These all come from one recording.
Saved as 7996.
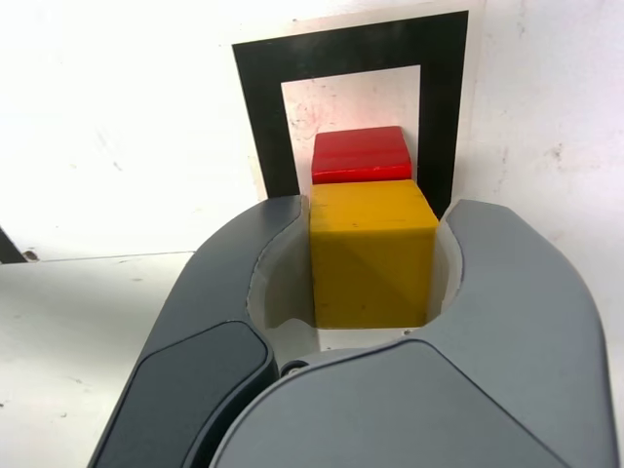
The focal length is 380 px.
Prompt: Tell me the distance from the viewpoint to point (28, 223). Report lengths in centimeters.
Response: About 22.9 cm

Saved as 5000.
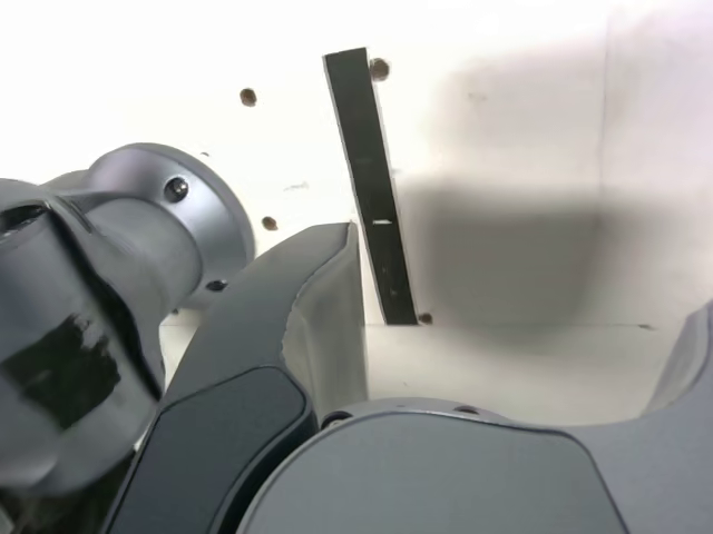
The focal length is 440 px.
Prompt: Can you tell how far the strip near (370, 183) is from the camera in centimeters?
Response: About 21.3 cm

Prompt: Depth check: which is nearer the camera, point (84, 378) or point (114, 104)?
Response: Point (84, 378)

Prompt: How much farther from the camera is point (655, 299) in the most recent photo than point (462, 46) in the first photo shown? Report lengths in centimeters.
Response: 5.3 cm

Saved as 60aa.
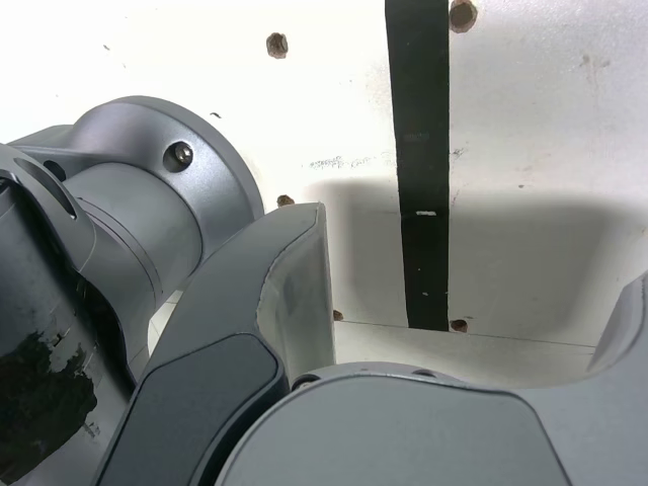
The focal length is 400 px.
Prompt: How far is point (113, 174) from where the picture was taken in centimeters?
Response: About 16.5 cm

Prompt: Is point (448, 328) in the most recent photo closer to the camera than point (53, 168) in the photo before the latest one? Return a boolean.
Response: True

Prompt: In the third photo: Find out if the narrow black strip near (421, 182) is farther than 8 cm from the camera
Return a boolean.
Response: True

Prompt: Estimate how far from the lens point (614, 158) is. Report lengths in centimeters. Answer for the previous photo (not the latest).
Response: About 18.0 cm

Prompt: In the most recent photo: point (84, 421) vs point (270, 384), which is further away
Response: Point (84, 421)

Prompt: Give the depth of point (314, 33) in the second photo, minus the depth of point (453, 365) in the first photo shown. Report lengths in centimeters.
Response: 12.4 cm

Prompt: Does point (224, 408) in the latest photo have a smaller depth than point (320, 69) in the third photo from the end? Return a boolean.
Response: True

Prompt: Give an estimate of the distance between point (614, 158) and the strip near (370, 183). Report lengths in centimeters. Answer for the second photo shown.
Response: About 10.6 cm

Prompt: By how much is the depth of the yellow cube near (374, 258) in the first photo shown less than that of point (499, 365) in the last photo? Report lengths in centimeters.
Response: 8.9 cm

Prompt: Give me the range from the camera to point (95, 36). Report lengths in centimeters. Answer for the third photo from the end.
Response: About 16.3 cm

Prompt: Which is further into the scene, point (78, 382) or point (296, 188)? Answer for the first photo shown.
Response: Point (78, 382)

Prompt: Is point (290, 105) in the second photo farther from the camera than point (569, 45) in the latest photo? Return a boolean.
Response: True

